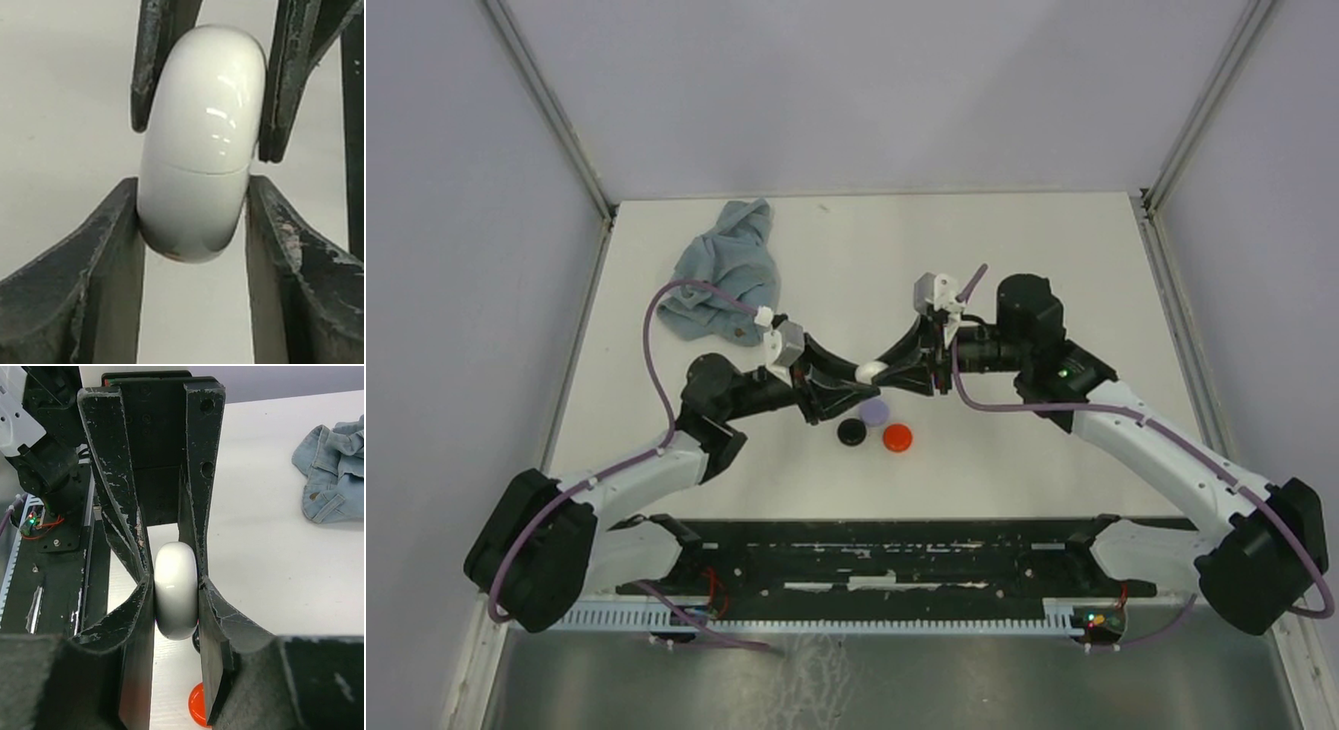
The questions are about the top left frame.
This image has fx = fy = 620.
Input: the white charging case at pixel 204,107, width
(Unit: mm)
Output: 20 mm
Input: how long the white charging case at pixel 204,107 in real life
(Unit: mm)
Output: 45 mm
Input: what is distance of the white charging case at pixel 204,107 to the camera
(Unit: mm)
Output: 109 mm
